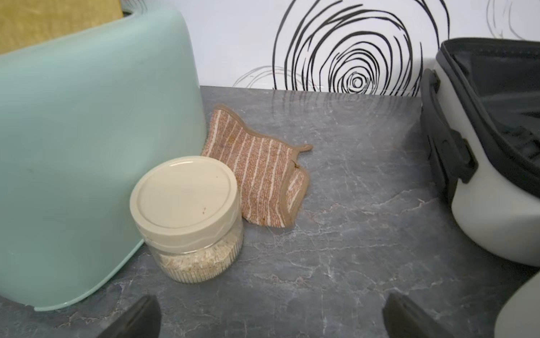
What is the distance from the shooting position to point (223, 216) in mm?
173

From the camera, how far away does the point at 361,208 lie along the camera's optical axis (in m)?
0.270

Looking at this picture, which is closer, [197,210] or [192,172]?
[197,210]

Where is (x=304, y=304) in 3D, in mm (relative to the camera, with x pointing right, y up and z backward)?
(29, -105, -195)

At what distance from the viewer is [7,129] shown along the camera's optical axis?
0.119 m

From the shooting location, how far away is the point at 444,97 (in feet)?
1.020

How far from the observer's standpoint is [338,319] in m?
0.187

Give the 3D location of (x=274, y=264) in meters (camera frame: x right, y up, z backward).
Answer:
(0.005, -0.083, -0.220)

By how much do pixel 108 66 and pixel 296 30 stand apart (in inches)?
13.97

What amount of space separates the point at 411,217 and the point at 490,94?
0.933 ft

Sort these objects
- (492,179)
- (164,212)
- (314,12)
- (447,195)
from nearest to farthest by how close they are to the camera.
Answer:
1. (164,212)
2. (492,179)
3. (447,195)
4. (314,12)

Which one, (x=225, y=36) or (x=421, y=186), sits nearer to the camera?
(x=421, y=186)

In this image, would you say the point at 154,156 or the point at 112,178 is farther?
the point at 154,156

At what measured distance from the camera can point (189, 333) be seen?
0.585 ft

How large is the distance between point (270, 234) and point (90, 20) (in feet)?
0.679

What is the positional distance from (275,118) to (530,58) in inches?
14.85

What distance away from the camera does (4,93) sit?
11.6 cm

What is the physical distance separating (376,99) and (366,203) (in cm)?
25.9

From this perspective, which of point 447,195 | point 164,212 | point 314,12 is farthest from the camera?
point 314,12

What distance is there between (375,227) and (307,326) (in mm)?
121

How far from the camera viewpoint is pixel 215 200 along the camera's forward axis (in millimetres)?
182

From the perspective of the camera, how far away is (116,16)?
176mm

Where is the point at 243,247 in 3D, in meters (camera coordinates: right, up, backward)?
(-0.026, -0.072, -0.231)
